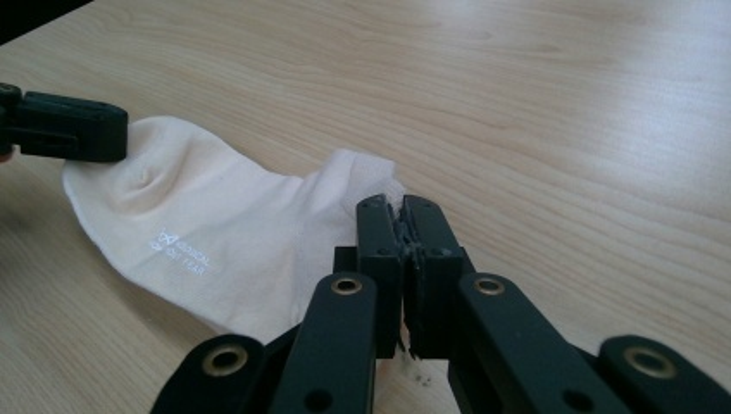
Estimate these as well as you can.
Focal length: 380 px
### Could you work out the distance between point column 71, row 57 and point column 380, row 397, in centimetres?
39.4

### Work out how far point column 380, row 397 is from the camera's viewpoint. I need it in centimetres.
13.9

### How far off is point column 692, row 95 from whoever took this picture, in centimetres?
22.0

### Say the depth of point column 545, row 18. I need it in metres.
0.290

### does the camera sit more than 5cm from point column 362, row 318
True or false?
true

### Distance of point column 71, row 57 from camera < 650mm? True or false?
true

